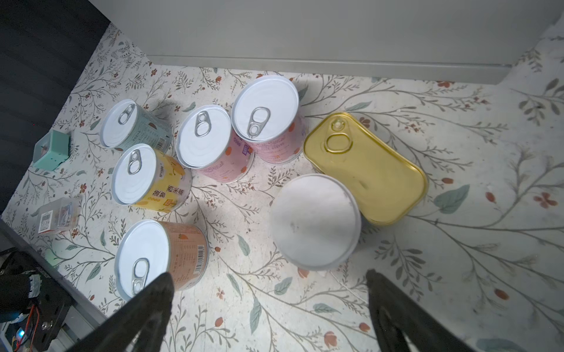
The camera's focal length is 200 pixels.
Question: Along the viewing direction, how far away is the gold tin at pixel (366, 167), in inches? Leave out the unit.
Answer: 6.6

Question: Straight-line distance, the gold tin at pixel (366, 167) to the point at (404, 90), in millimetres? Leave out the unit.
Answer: 122

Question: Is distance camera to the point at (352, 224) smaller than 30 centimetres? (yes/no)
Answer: yes

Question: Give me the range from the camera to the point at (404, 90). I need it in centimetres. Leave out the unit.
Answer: 22.3

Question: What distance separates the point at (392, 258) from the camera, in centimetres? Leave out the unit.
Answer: 18.1

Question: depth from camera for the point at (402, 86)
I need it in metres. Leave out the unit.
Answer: 0.224

